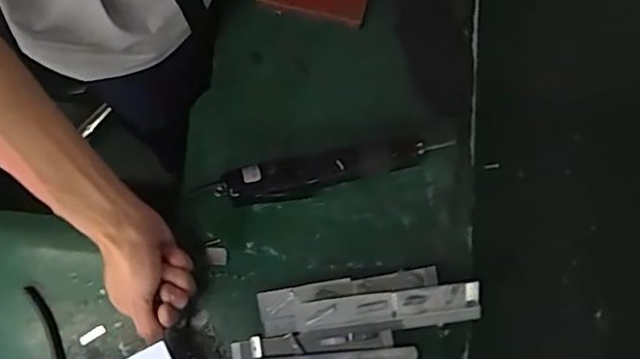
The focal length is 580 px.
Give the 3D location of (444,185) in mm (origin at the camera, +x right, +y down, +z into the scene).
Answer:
(129, 6, 610)

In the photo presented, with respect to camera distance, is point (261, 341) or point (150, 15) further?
point (261, 341)

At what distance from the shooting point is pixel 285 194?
577 mm

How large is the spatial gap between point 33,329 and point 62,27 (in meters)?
0.297

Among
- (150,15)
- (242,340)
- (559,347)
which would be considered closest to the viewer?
(150,15)

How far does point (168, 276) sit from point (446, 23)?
401 mm

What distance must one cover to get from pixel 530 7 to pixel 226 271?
570mm

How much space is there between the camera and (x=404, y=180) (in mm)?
609

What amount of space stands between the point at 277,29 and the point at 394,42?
129 mm

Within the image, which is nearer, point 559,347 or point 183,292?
point 183,292

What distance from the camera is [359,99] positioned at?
62.6cm

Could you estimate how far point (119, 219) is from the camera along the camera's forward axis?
47.1cm

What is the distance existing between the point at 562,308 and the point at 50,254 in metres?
0.529

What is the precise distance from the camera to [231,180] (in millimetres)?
568

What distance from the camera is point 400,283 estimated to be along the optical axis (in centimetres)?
58.1

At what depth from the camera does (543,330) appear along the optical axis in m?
0.629

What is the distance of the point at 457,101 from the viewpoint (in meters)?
0.635

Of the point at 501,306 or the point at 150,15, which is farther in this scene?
the point at 501,306

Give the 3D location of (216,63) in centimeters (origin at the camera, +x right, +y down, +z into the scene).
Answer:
(-11.4, -12.7, 62.4)

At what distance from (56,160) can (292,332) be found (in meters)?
0.276

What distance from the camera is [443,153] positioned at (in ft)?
2.007

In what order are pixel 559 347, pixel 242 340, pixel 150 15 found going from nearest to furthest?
pixel 150 15, pixel 242 340, pixel 559 347

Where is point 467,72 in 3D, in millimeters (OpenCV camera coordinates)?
(160, -118, 644)
